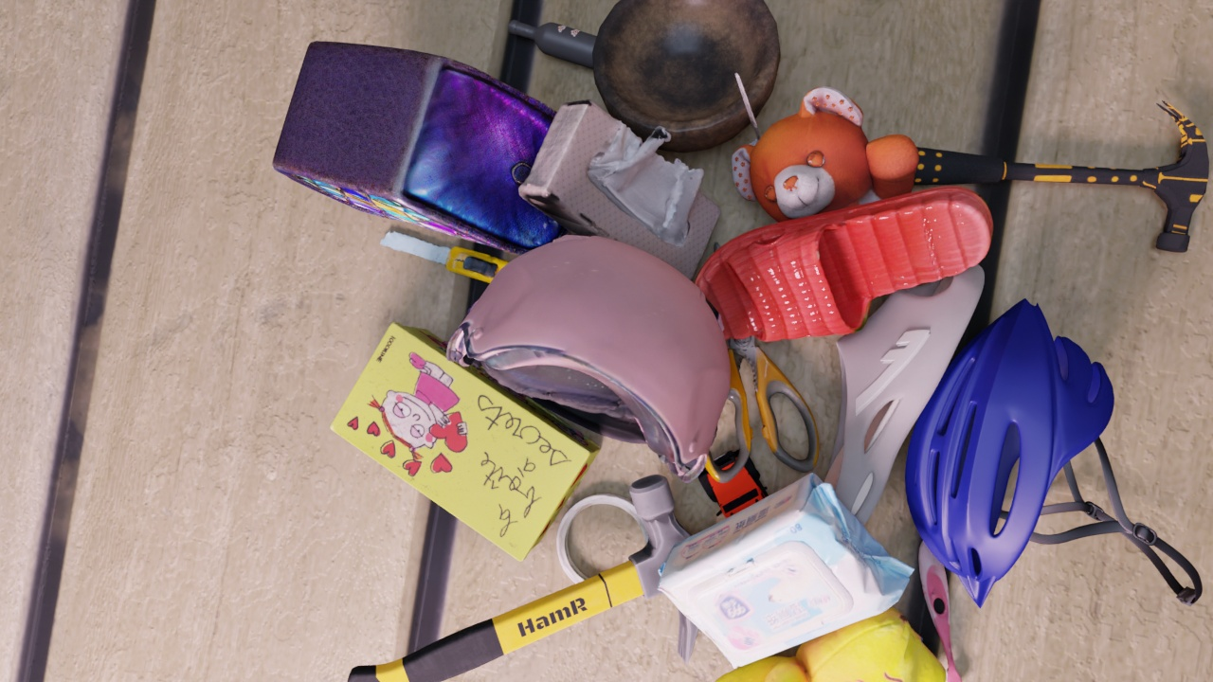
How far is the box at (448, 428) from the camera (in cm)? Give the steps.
Edges: (365, 365), (563, 505)
Actual span ≈ 22.6 cm
Apparent span = √((563 - 365)² + (505 - 365)²) = 242 px
Focal length ≈ 870 px
Depth = focal length × actual span / apparent span = 870 × 22.6 / 242 = 81.2 cm
